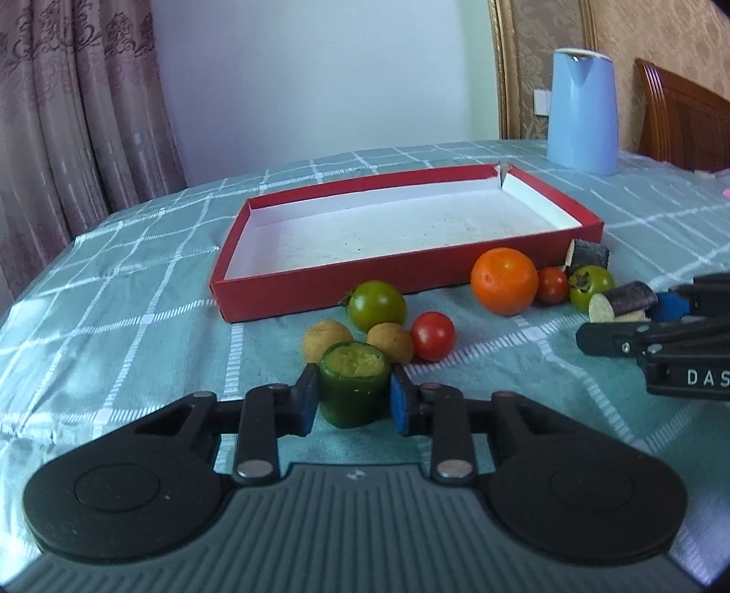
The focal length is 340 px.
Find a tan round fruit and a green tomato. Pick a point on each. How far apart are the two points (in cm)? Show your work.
Tan round fruit: at (391, 338), depth ≈ 16.4 cm
Green tomato: at (589, 281), depth ≈ 17.7 cm
Offset in the image plane ≈ 13.2 cm
Depth offset = 17.7 − 16.4 = 1.3 cm
Straight-line distance = √(offset in the image plane² + depth offset²) = √(13.2² + 1.3²) = 13.3 cm
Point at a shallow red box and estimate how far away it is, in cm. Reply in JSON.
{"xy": [300, 247], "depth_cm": 30.7}
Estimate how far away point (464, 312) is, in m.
0.209
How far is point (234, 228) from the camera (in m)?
0.291
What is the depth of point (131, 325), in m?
0.235
